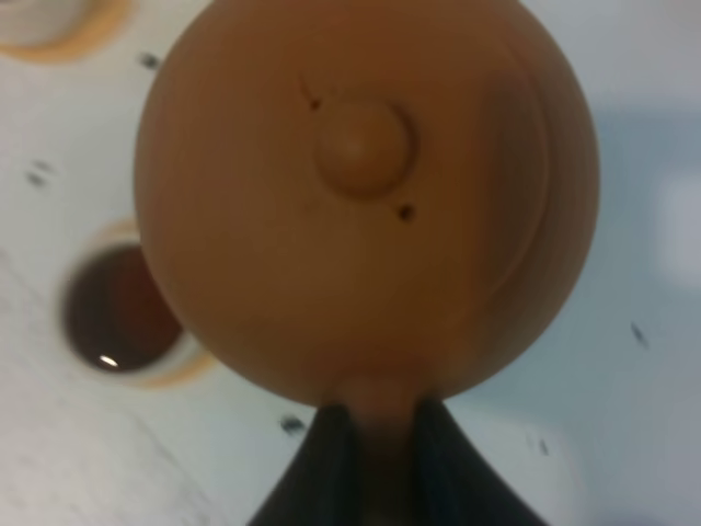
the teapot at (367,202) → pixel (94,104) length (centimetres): 19.1
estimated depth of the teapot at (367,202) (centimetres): 13.9
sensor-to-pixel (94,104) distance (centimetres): 28.4
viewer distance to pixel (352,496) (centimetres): 9.9
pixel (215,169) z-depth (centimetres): 13.9
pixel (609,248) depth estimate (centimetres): 30.6
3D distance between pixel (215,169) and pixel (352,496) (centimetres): 7.3
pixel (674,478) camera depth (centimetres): 29.8
